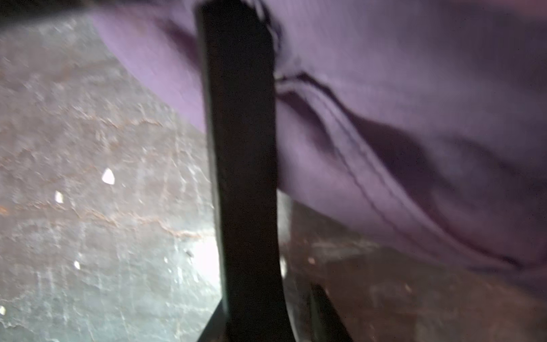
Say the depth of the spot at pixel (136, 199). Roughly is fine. 13cm
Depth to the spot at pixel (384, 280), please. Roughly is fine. 9cm
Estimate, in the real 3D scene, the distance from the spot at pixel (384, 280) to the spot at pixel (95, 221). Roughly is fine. 17cm
